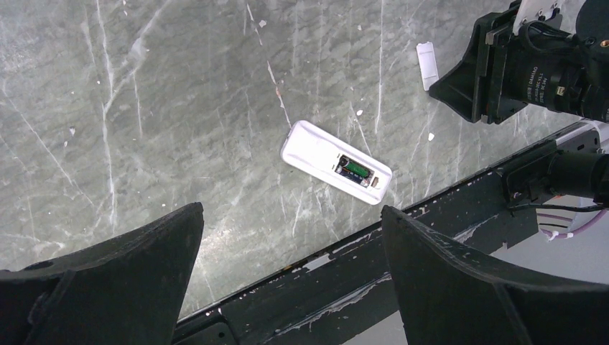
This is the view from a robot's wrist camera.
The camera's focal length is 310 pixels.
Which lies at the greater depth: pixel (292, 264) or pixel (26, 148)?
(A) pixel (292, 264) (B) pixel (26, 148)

(A)

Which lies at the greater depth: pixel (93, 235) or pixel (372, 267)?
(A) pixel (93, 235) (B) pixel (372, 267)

(B)

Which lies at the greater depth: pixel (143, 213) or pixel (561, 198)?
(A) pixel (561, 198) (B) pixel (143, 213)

(A)

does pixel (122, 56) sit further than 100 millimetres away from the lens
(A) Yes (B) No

(A)

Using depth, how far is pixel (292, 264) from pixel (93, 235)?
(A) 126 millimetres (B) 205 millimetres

(B)

